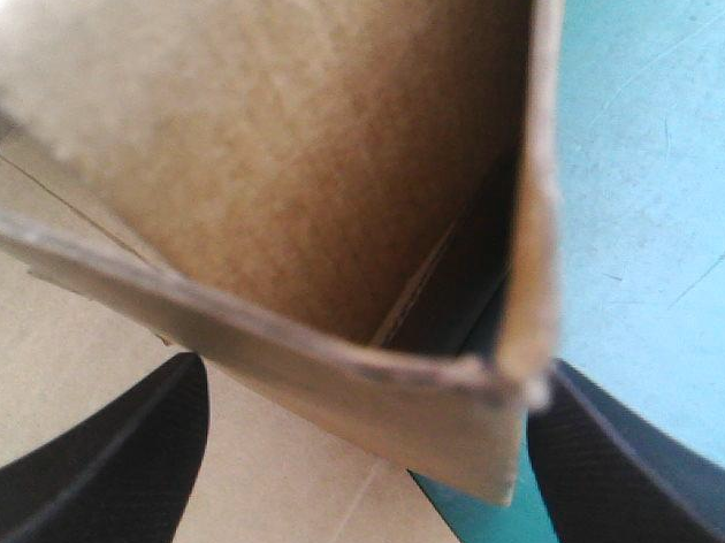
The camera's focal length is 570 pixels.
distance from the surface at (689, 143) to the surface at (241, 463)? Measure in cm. 21.7 centimetres
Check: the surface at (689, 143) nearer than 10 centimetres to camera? no
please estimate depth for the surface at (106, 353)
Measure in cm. 25.6 centimetres
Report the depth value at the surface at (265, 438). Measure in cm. 22.8 centimetres
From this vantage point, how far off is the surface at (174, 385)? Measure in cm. 10.2 centimetres
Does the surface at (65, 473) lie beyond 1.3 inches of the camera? yes
